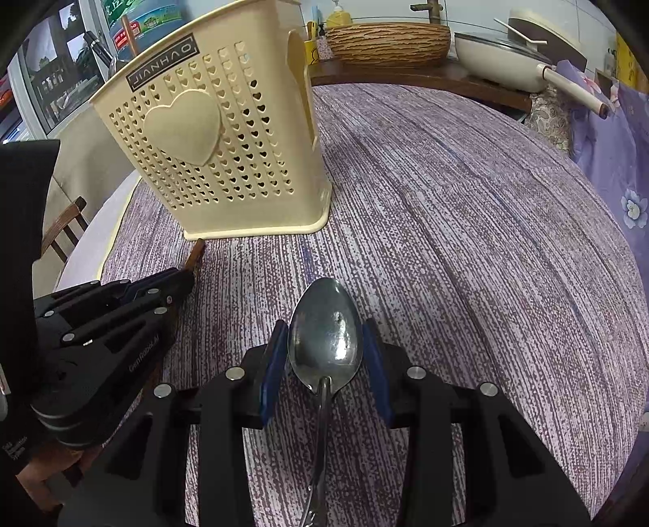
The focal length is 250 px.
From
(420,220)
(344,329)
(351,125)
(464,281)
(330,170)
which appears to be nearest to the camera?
(344,329)

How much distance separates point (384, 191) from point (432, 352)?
13.1 cm

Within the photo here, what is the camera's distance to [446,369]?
10.8 cm

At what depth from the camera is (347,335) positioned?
109mm

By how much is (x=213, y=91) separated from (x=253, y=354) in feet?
0.410

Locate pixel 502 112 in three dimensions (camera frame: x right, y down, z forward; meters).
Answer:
(0.455, -0.383, 0.425)

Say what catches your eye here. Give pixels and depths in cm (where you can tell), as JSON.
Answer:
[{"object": "tablecloth", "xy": [446, 203], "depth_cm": 17.4}, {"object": "metal spoon", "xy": [324, 341], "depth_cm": 10.9}, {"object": "white pan", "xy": [499, 61]}, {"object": "wicker basket", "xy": [387, 41]}]

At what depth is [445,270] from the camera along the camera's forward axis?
0.462 feet

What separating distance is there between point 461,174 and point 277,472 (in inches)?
10.22

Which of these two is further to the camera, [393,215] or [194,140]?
[393,215]

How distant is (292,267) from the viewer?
164 millimetres

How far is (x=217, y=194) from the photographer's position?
0.519ft

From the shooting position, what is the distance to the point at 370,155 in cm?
22.9

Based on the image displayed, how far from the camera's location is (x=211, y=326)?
0.482 feet

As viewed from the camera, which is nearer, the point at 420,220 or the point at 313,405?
the point at 313,405

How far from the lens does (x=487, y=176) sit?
0.600 ft

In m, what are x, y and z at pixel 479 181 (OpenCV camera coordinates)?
(0.138, -0.072, 0.182)

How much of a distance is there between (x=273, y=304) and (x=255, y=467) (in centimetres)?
9.7
